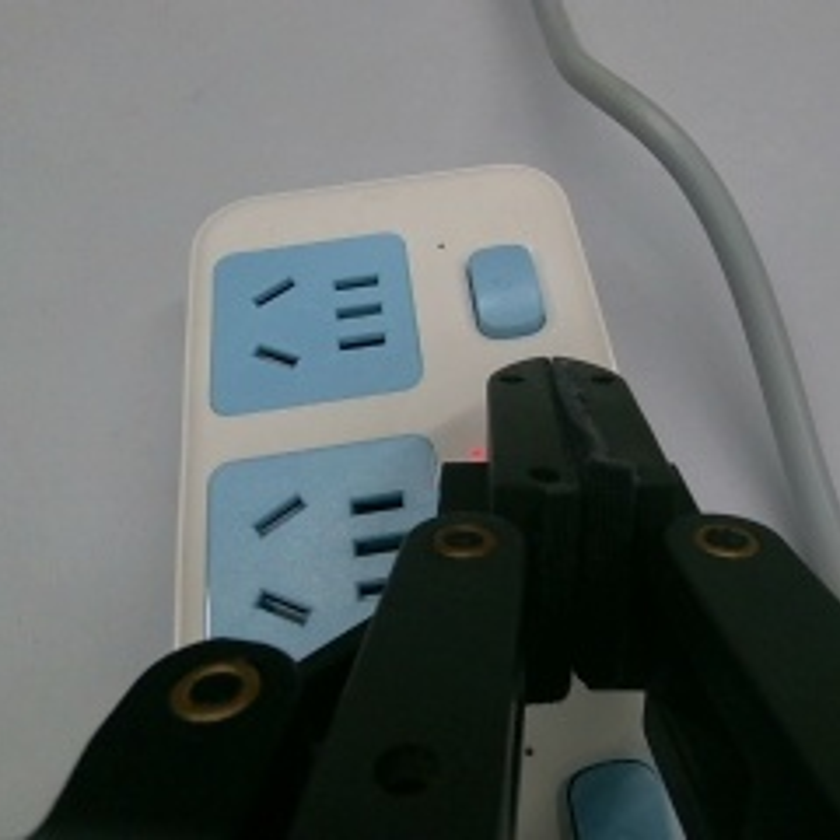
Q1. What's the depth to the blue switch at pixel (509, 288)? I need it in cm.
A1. 12.9 centimeters.

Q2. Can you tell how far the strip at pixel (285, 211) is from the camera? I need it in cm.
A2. 14.1 centimeters.

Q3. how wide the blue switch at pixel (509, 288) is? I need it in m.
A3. 0.011 meters.

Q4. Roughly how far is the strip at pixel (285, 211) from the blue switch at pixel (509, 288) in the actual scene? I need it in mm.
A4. 47 millimeters.

